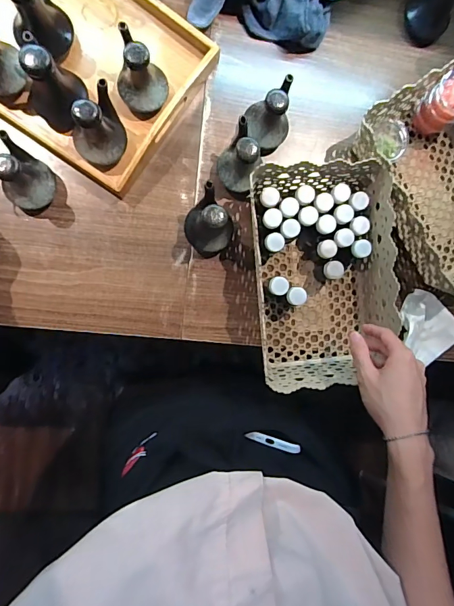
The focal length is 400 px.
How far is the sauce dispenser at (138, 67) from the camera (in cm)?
52.4
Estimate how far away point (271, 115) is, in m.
0.528
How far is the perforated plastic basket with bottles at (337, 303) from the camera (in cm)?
57.0
